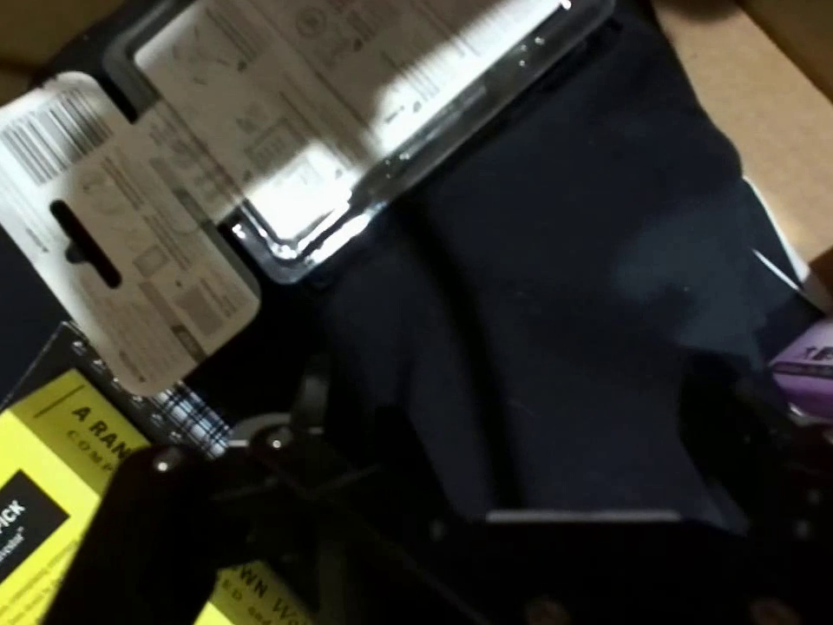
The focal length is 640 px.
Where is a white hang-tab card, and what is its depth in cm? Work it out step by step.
Position in the image: (101, 189)
Endpoints: (29, 92), (223, 344)
Span in pixels = √((223 − 29)² + (344 − 92)²) = 318 px
Physical span ≈ 8.7 cm
Depth = focal length × physical span ÷ span in pixels = 640 × 8.7 ÷ 318 = 17.5 cm
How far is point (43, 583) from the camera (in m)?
0.193
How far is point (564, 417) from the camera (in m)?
0.200
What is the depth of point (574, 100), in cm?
19.7
